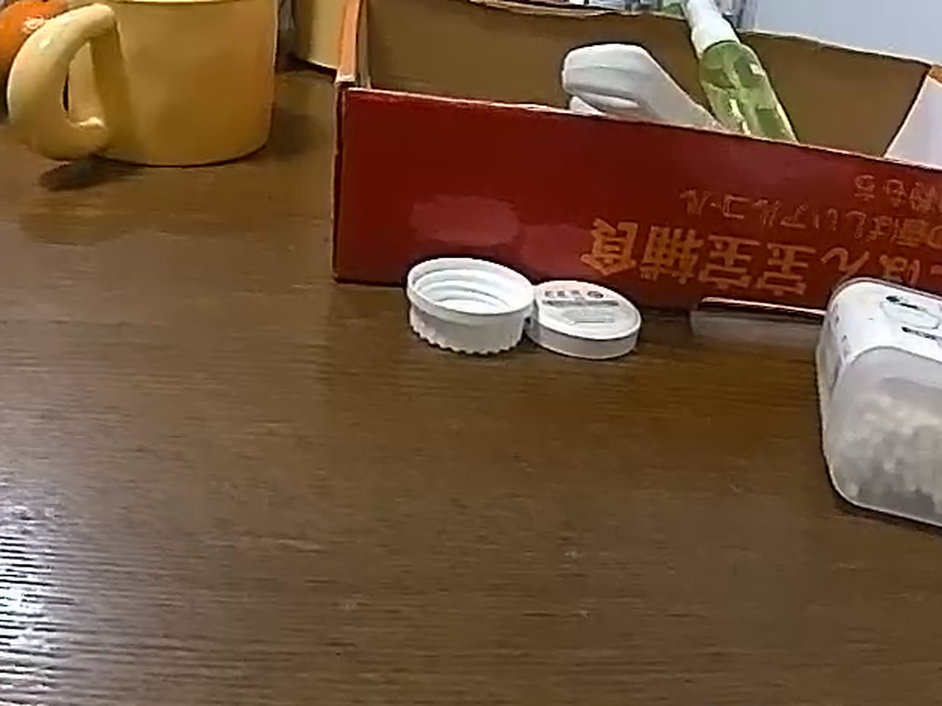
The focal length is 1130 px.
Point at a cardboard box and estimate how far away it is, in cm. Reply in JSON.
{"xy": [920, 178], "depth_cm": 35.5}
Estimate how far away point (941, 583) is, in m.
0.27
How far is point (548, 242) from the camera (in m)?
0.38
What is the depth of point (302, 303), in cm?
37.7
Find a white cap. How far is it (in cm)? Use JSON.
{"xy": [583, 322], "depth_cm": 36.2}
